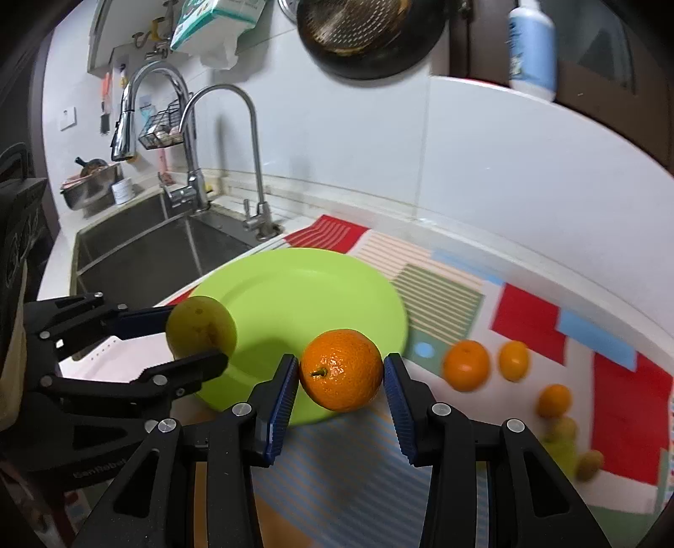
how far away is point (x=543, y=177) from the camera in this shot
Reply in plain English.
Answer: The depth is 20.7 cm.
how far away is point (x=346, y=472) from the camera in this shot
Reply in plain English.
Answer: The depth is 14.0 cm.
how far away is point (x=175, y=404) from the camera in this shot
Reply in plain English.
Answer: The depth is 16.7 cm.
how far away is point (x=475, y=287) from the camera in this shot
Reply in plain English.
Answer: The depth is 28.4 cm.
how far away is point (x=256, y=432) from the camera in this shot
Reply in plain English.
Answer: The depth is 6.6 cm.
how far away is point (x=336, y=258) from the camera in this shot
Reply in plain English.
Answer: The depth is 30.5 cm.
